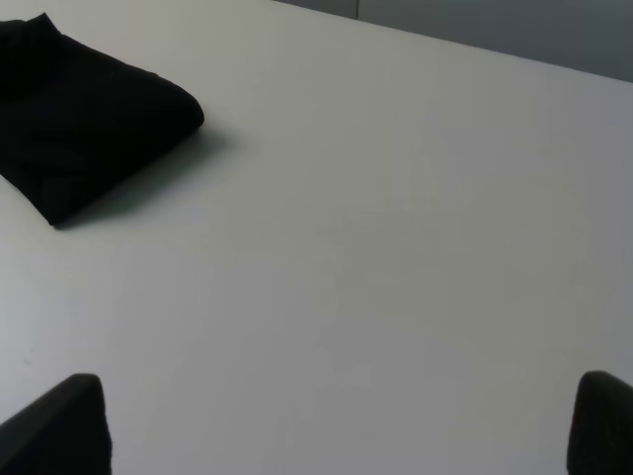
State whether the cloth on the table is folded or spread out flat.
The cloth appears to be folded.

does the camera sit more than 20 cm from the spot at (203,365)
Yes.

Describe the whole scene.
A pale, mostly empty tabletop fills the view, with a piece of black fabric at the upper left. Two dark gripper fingers show at the bottom corners, and a grey area lies beyond the table's far edge.

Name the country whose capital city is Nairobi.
Nairobi is the capital of Kenya.

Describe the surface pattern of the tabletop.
Plain and smooth, without a pattern

